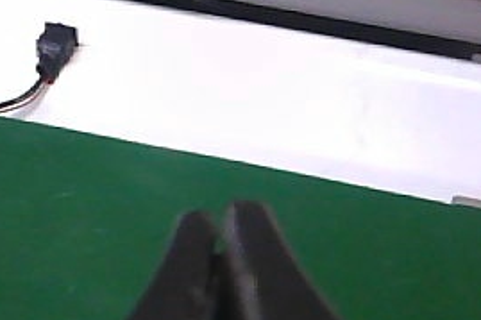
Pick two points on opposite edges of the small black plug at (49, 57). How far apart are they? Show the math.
Physical size ≈ 3.4 cm
Opposite edges: (41, 74), (65, 26)
Size in pixels = √((65 − 41)² + (74 − 26)²) = 54 px
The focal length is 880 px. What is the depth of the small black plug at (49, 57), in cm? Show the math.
Depth = focal length × physical size / size in pixels = 880 × 3.4 / 54 = 55.4 cm
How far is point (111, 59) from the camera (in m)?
0.54
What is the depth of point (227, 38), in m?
0.56
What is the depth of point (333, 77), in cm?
54.0
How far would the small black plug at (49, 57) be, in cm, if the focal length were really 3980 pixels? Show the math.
Depth = focal length × physical size / size in pixels = 3980 × 3.4 / 54 = 250.6 cm
